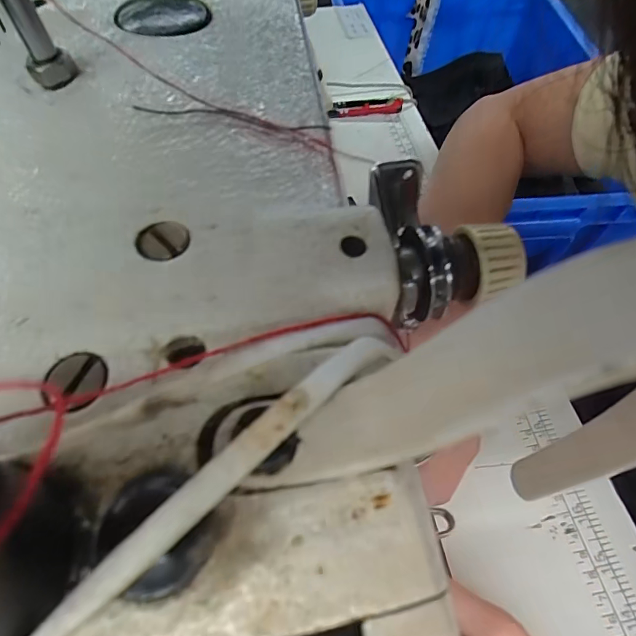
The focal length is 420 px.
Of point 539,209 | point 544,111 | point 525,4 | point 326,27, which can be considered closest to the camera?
point 544,111

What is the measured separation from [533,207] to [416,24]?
1.699 feet

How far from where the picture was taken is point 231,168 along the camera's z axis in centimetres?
43.8

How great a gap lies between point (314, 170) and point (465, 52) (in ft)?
1.94

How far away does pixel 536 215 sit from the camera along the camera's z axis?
1.538 ft

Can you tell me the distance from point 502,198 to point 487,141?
4.7 centimetres

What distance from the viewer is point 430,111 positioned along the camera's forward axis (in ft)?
2.39

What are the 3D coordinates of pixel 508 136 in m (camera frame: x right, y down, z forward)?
(0.145, -0.138, 0.319)

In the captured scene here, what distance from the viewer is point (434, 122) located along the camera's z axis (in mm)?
724

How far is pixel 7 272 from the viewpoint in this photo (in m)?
0.07

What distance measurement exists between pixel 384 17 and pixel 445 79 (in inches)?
5.97

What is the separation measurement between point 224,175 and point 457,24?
629 mm

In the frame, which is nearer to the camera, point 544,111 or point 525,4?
point 544,111

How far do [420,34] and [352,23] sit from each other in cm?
31.0

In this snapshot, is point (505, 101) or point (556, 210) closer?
point (505, 101)

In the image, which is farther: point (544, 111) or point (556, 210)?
point (556, 210)

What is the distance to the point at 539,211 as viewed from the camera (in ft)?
1.53

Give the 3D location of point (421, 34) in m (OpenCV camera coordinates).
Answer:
(0.192, -0.528, 0.783)

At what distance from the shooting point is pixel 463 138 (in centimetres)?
34.3

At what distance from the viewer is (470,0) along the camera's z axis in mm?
750

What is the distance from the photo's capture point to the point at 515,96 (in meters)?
0.32

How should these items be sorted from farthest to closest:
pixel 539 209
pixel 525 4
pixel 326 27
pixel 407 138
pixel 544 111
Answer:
pixel 525 4 > pixel 326 27 > pixel 539 209 > pixel 407 138 > pixel 544 111

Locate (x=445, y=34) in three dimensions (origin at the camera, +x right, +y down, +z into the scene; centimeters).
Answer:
(23.9, -53.4, 79.1)
